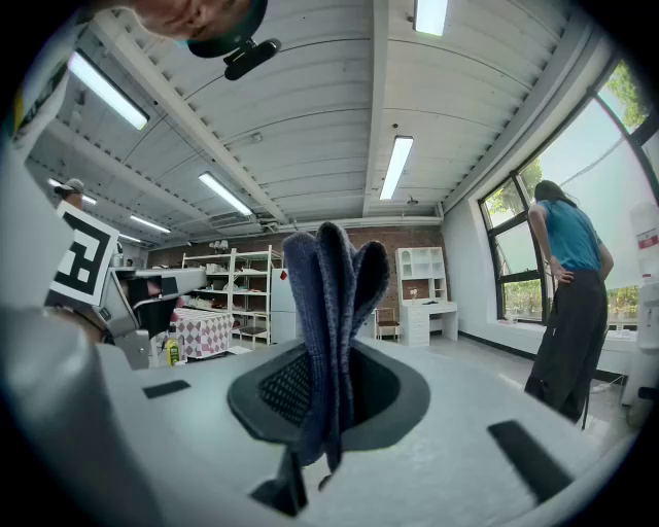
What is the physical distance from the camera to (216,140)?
1424 millimetres

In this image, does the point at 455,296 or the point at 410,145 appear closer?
the point at 410,145

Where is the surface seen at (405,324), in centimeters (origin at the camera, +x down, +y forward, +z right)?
(128.9, 271.3, 144.2)

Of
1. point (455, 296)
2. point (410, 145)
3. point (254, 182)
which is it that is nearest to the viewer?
point (410, 145)

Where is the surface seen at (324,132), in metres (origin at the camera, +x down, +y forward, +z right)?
(-1.536, 1.575, -0.075)

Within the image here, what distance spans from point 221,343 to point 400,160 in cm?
291.0

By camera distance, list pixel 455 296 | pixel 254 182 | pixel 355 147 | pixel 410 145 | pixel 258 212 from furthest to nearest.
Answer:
pixel 258 212 > pixel 455 296 > pixel 254 182 > pixel 355 147 > pixel 410 145

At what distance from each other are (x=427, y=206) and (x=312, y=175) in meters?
2.709

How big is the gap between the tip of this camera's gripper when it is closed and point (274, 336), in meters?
3.331

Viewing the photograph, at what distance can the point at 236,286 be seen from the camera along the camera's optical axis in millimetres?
3269

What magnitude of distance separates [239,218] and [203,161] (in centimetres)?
158.0

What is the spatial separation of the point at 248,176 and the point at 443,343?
15.156 ft

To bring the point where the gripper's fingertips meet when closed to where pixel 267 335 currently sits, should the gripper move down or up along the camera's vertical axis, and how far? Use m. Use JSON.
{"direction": "down", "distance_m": 1.439}

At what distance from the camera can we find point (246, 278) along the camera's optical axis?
364.5 cm

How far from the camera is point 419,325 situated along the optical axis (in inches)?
98.80

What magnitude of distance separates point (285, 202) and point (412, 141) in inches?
101.92

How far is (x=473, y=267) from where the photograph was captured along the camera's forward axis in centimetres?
234.2

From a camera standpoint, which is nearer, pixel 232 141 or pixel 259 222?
pixel 232 141

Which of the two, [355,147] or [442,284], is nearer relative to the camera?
[355,147]

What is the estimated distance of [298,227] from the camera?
3.534 m

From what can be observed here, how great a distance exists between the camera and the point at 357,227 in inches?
140.59

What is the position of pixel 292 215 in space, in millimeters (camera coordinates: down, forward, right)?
(-1074, 3727, -950)

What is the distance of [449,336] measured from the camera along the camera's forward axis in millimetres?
2610

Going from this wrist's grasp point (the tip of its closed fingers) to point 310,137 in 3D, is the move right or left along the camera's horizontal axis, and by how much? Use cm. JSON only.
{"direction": "left", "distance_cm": 25.1}

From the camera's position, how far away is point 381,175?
2.330m

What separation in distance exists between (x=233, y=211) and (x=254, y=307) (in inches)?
92.78

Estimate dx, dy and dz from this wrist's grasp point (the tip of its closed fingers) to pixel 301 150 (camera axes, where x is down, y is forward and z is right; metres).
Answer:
(-1.532, 1.747, -0.401)
